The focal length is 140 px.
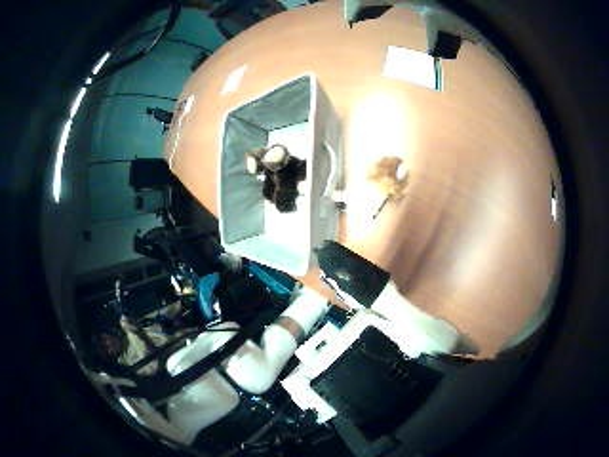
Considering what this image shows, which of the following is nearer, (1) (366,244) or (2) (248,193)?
(1) (366,244)

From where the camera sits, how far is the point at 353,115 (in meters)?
0.276

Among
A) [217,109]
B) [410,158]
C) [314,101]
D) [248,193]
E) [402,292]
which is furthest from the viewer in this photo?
[217,109]

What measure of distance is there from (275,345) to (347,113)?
58.4 centimetres

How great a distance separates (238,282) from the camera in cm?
66.7

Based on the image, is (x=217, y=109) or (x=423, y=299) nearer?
(x=423, y=299)

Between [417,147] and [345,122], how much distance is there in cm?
17.5

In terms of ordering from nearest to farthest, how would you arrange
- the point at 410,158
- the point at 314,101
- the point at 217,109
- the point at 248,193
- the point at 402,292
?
1. the point at 314,101
2. the point at 410,158
3. the point at 402,292
4. the point at 248,193
5. the point at 217,109

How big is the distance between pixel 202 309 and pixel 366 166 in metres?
1.002

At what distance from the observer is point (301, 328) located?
0.328m

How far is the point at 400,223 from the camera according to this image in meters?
0.269

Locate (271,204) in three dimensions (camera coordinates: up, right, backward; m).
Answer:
(0.060, -0.090, -0.421)

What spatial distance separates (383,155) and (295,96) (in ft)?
0.712

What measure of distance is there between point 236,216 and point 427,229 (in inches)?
17.55

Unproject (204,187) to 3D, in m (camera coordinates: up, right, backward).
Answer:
(0.198, -0.516, -0.661)

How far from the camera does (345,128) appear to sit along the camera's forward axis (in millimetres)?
293

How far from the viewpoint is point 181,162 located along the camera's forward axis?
2.833ft

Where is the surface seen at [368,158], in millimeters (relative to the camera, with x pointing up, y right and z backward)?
(146, 149, -282)

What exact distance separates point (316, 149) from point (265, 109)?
19.0cm

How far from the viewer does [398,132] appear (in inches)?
9.29

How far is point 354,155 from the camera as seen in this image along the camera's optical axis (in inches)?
11.61

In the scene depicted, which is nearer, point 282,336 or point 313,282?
point 282,336

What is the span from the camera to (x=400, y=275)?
0.916 feet
